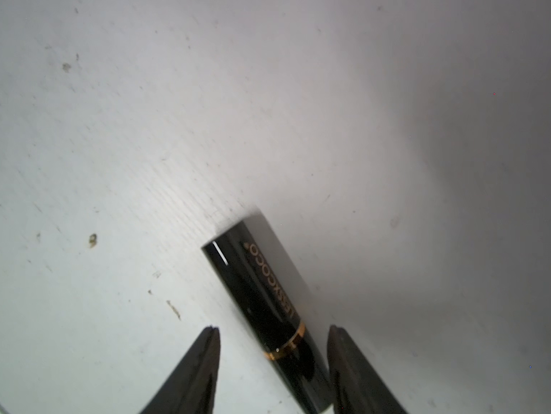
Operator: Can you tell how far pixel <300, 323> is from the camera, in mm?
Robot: 101 millimeters
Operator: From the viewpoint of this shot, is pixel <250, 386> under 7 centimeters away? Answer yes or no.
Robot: no
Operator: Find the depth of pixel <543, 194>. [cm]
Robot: 9.9 centimeters
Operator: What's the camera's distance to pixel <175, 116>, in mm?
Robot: 101 millimeters
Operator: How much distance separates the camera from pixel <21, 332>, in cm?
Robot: 12.4 centimeters
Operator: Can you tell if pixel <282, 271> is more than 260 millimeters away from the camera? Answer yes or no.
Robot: no
